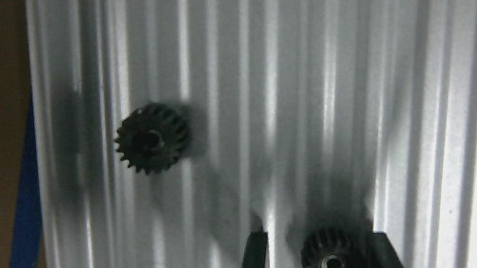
width across the bearing gear at (152, 140): 0.02 meters
